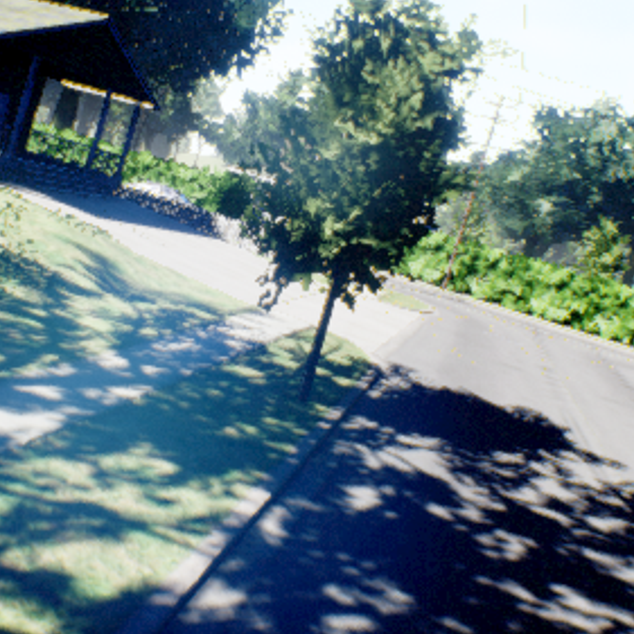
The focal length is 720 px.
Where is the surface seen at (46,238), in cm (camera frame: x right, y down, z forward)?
(-595, -175, 1518)

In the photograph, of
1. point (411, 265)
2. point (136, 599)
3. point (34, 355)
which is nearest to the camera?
point (136, 599)

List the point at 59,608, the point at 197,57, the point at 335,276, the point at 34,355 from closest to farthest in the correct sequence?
the point at 59,608 < the point at 34,355 < the point at 335,276 < the point at 197,57

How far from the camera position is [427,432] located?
40.1 feet

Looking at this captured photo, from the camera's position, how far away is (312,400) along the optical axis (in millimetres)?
11397

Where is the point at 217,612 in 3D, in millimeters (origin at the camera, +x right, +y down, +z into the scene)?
(-752, 2085, 5534)

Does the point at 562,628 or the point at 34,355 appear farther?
the point at 34,355

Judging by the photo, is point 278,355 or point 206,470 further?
point 278,355

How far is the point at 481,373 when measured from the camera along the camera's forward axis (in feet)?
63.5

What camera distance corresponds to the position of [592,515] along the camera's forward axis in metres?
10.7

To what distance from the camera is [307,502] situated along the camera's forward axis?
7.97 meters

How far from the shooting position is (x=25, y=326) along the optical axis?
10.6 metres

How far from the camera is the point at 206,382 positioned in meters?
10.5

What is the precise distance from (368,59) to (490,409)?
8.03m

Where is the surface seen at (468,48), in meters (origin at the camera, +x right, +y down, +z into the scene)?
(1.97, -3.58, 9.37)

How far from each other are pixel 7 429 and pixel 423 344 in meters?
15.4

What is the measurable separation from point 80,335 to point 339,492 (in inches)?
198

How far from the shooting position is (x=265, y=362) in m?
12.8

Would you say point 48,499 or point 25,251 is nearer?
point 48,499

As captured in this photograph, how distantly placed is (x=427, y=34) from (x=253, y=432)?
5969 mm

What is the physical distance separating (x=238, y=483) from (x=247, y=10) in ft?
227

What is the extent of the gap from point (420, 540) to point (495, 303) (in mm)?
41966

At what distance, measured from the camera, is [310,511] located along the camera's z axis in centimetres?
777
